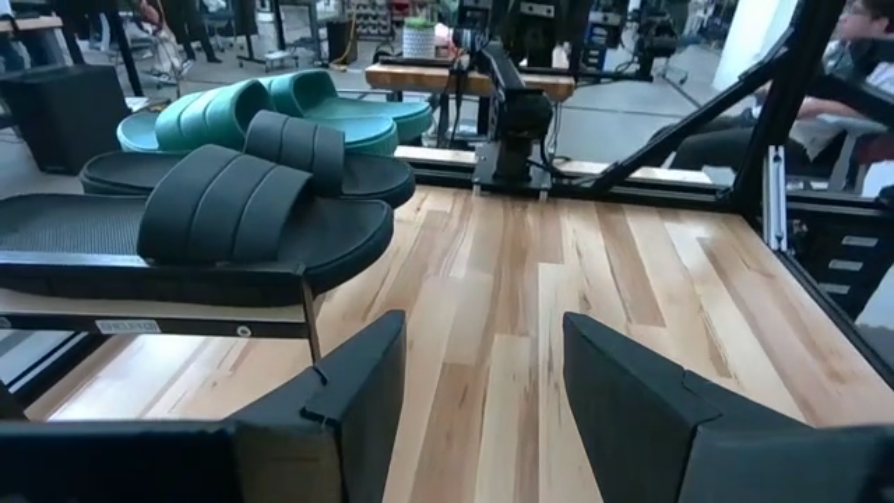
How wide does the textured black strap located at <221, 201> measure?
~67 mm
